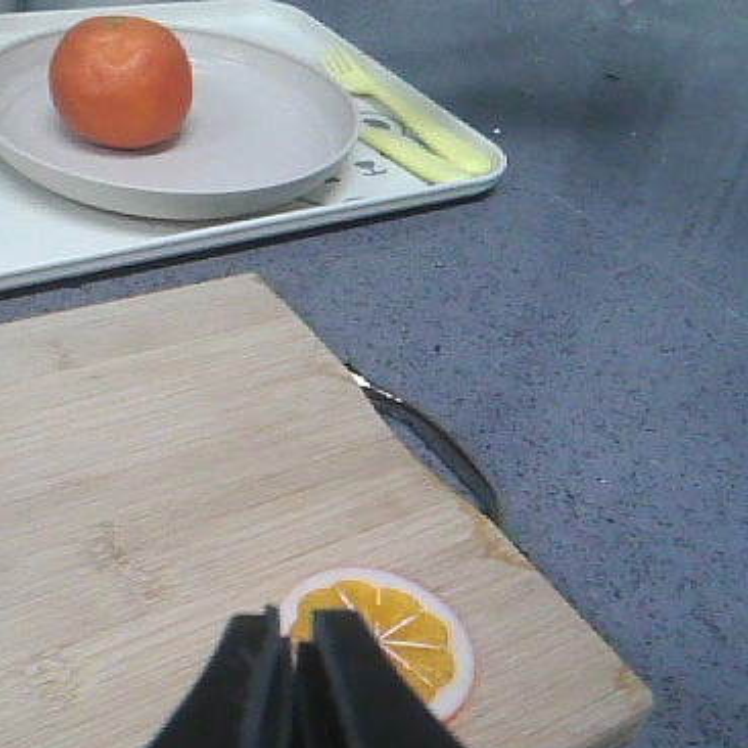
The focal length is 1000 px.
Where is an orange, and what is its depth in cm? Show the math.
Pixel: (121, 70)
Edge pixels: (50, 81), (191, 81)
Apparent size = 191 - 50 = 141 px
Physical size ≈ 6.9 cm
Depth = focal length * physical size / apparent size = 1000 * 6.9 / 141 = 48.9 cm
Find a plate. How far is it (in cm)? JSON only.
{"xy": [266, 131], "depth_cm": 56.6}
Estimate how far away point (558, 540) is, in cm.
35.5
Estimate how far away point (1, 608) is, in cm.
28.5
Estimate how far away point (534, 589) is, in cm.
31.5
